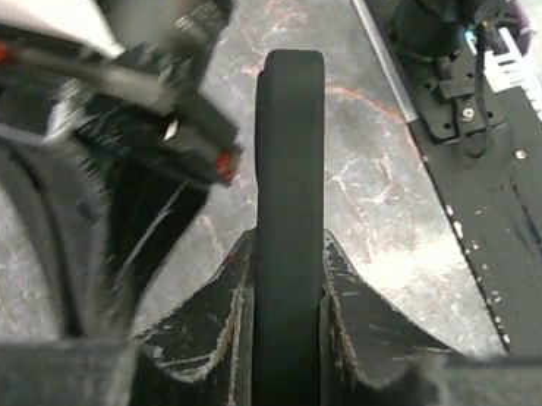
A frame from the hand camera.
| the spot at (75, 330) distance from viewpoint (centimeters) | 22 |
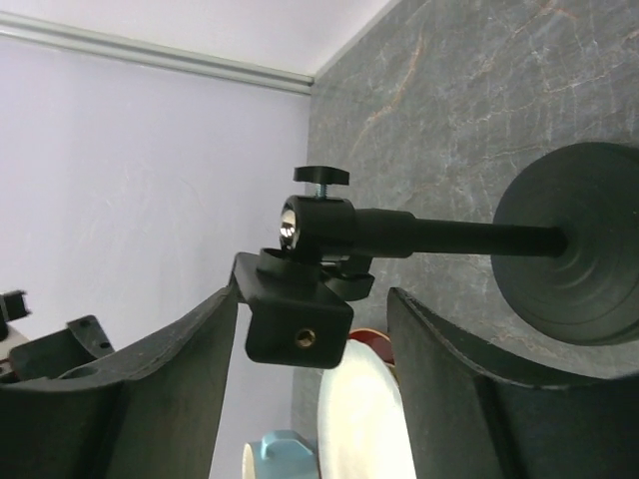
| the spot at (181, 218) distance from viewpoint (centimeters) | 70 |
